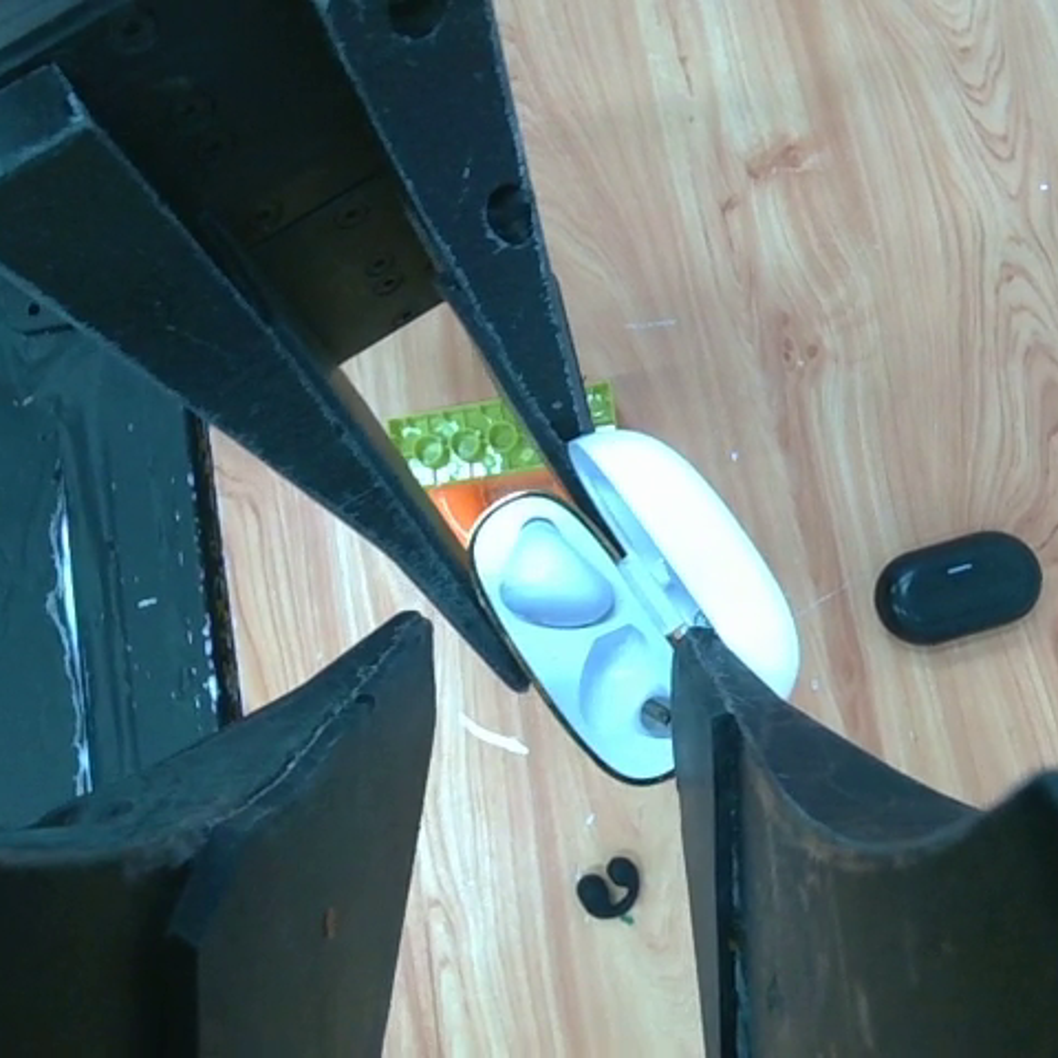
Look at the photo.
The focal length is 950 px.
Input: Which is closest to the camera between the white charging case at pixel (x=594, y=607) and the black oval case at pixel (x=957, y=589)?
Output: The white charging case, I think.
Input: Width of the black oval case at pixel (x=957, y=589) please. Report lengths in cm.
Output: Probably around 3.7cm.
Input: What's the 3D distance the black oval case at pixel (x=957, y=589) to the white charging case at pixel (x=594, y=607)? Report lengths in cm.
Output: It comes to 27.3cm.
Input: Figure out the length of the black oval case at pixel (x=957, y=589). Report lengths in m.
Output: close to 0.066m
